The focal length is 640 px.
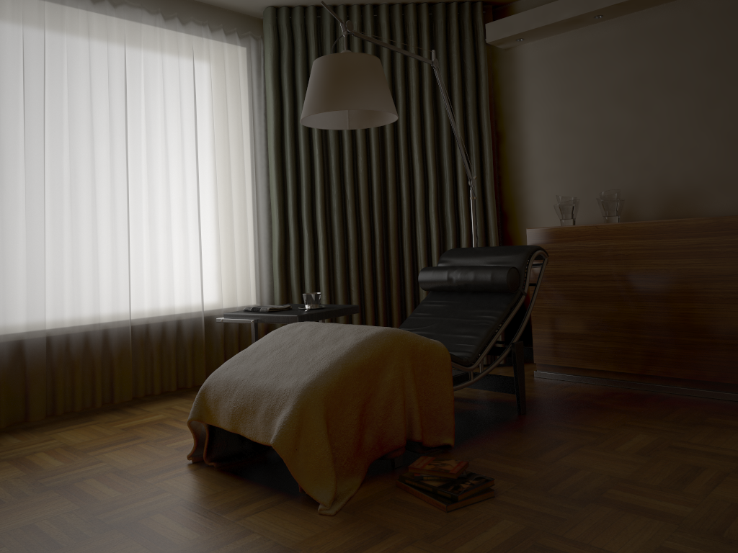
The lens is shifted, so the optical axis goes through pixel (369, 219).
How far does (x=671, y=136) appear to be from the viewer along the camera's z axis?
3693 mm

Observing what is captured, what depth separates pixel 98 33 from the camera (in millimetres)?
3579

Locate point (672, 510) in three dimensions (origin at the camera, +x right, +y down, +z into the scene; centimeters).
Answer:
(90, 87, 190)

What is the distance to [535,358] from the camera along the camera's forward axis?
12.5 ft

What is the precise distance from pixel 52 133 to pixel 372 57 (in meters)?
1.78

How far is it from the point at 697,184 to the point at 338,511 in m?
2.76

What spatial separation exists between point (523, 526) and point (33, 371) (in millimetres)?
2513

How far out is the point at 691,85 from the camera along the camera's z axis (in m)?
3.62

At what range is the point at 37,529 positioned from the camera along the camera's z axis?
77.8 inches

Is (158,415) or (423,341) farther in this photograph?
(158,415)

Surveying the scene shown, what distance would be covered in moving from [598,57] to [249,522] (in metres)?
3.35

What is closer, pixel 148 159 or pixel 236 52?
pixel 148 159

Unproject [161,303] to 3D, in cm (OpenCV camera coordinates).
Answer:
(-122, 49, 373)

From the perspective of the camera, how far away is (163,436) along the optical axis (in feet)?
9.61

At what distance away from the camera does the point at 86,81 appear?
3501 mm

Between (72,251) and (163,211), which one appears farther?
(163,211)

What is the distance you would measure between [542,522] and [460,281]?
151 centimetres

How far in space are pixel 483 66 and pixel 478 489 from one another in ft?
9.85

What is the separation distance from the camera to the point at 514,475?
2242 mm

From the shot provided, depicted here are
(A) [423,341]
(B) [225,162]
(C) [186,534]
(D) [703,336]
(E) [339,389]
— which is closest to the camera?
(C) [186,534]

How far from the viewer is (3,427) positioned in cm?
306

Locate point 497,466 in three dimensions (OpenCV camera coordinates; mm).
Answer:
(473, 910, 2342)

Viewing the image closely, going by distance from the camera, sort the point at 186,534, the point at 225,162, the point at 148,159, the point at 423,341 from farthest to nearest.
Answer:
the point at 225,162 → the point at 148,159 → the point at 423,341 → the point at 186,534
